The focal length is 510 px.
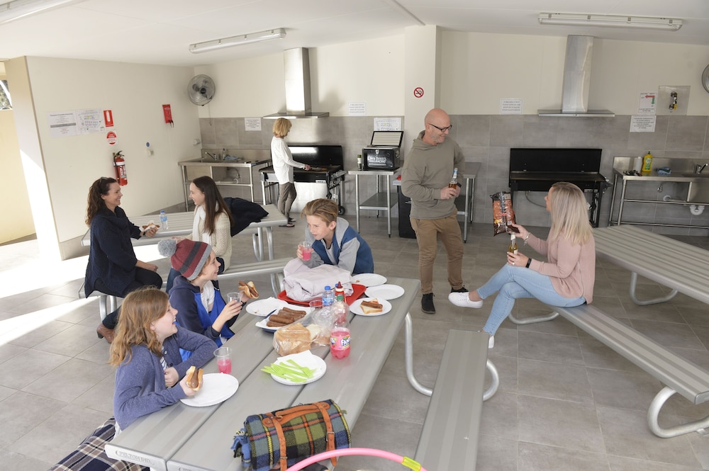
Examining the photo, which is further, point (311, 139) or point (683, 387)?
point (311, 139)

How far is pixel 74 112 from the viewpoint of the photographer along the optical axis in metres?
6.27

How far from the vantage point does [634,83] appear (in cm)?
638

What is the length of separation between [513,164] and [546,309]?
2987mm

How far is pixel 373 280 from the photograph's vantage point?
3.13 m

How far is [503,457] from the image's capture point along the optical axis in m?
2.67

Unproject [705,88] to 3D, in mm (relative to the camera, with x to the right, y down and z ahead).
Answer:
(4196, -1753, 6148)

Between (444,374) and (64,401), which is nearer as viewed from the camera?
(444,374)

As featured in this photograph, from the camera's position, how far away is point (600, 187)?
21.1ft

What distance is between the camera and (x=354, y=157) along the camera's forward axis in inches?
307

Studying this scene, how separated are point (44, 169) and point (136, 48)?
1.75 metres

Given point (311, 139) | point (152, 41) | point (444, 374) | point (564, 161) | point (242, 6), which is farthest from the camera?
point (311, 139)

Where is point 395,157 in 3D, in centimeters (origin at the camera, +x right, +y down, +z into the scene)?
(55, -104, 688)

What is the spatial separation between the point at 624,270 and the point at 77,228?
20.7 feet

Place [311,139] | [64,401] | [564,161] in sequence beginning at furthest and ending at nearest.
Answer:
[311,139], [564,161], [64,401]

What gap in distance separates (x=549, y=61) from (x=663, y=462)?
527cm

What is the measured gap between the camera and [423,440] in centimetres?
205

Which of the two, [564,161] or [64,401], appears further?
[564,161]

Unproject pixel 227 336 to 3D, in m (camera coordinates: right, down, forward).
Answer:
(-0.73, 0.58, 2.98)

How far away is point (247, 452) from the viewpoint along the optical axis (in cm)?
160

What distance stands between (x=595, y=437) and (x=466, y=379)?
94 cm

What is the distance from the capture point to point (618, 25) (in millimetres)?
4602

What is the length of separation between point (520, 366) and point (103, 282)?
3.10 metres
